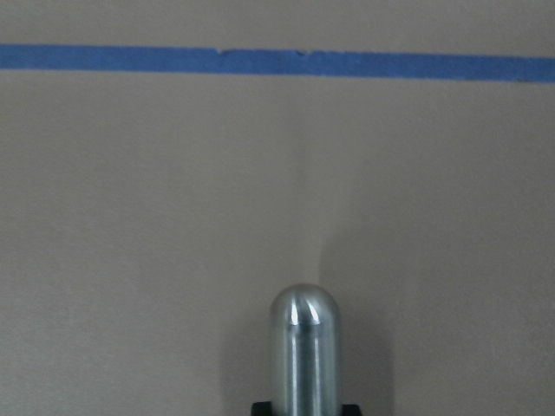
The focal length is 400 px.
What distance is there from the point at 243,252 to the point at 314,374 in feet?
0.18

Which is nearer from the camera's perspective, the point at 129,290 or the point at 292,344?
the point at 292,344

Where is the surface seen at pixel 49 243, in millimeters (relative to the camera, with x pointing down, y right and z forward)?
(14, -95, 168)

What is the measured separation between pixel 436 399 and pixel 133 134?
0.556 feet

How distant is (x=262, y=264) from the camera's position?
0.17 metres

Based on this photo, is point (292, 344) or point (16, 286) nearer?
point (292, 344)

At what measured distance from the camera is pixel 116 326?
17.2cm

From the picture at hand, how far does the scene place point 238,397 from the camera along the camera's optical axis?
174mm

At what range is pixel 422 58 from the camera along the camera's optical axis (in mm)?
159

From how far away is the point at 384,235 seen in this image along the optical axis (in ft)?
0.55

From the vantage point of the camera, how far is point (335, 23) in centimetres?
15.8

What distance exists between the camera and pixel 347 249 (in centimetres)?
16.7

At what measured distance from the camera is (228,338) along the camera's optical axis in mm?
172

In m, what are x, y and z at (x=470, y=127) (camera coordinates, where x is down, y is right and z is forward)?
(-0.033, 0.077, 0.162)

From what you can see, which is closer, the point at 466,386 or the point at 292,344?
the point at 292,344

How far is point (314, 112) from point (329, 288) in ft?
0.24

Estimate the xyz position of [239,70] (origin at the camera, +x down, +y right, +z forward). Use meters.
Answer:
(-0.056, -0.015, 0.160)

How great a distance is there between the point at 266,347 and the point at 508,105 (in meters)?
0.14

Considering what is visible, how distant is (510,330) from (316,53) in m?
0.14

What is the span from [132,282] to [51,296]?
3.5cm

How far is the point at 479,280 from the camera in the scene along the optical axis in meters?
0.17
